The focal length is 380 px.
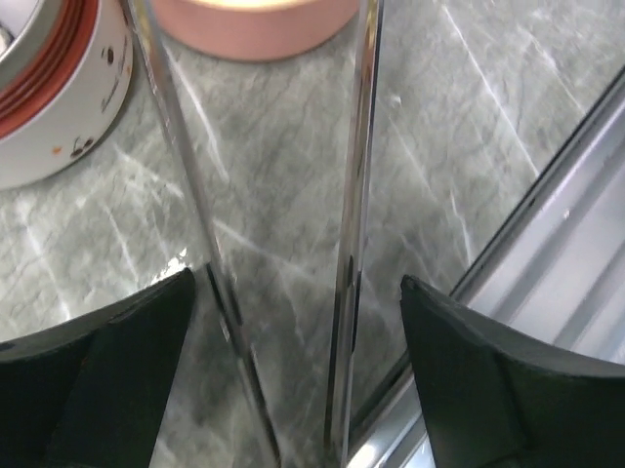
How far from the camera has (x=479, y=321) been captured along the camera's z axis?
9.7 cm

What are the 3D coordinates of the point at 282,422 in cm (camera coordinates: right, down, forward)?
(-1.1, 7.4, 15.1)

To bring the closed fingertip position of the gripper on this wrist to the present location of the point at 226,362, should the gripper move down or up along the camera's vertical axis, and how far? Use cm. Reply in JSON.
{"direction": "down", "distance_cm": 3.3}

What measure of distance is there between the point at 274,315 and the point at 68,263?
0.084 meters

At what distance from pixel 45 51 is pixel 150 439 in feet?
0.385

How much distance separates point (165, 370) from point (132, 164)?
0.086 meters

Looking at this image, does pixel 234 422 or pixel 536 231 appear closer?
pixel 234 422

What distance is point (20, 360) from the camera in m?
0.065

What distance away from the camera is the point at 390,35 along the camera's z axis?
6.96 inches

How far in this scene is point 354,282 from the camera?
0.161 m

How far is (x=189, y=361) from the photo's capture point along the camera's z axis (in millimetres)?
151

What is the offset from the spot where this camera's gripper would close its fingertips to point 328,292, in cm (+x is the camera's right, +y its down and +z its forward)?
(1.3, 0.6, 1.0)

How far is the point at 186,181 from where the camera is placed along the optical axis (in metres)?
0.159

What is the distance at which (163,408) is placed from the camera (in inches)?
4.77

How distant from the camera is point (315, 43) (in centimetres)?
16.0

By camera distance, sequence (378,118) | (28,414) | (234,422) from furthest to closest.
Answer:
(378,118), (234,422), (28,414)

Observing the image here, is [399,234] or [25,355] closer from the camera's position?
[25,355]

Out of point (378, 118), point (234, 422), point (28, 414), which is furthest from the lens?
point (378, 118)

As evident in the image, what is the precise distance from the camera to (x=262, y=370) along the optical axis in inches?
6.02

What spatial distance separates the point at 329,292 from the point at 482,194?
0.271ft

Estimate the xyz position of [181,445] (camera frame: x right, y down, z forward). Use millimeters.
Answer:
(-50, 81, 147)

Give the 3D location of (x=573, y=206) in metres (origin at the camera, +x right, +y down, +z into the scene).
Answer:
(0.122, -0.014, 0.176)

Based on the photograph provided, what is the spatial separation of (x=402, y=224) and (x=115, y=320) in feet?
0.384

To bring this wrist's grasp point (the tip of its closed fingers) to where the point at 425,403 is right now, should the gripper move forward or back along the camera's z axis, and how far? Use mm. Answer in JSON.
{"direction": "back", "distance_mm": 33}

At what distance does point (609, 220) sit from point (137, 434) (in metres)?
0.210

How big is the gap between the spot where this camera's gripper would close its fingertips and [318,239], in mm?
23
